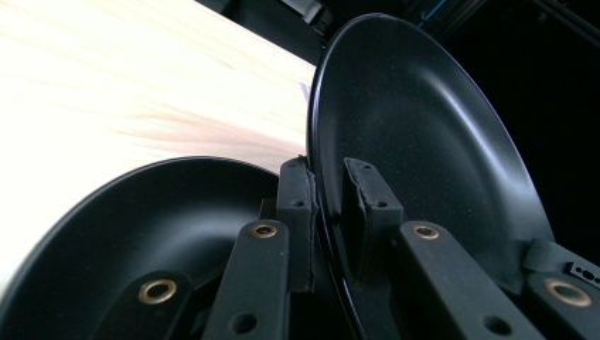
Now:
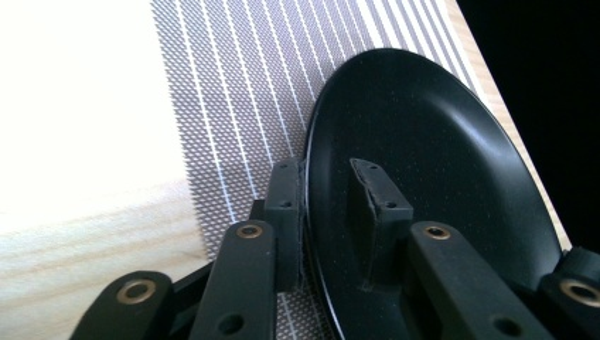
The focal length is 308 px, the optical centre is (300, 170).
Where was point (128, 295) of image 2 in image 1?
on the gripper
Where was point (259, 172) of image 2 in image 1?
hidden
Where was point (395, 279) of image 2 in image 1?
on the gripper
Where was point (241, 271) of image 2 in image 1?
on the gripper
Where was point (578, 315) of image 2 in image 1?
on the gripper
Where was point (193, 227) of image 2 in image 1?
hidden
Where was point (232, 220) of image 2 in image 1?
hidden
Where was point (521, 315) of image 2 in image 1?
on the gripper
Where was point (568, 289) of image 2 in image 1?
on the gripper
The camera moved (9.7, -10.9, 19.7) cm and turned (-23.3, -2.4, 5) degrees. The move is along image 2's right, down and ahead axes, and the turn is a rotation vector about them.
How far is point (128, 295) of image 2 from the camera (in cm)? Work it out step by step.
In image 1: it moves with the camera, so can't triangulate
Depth by eye ≈ 5.8 cm
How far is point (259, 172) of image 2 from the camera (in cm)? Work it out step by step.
In image 1: hidden, so can't triangulate
Depth by eye ≈ 13.8 cm
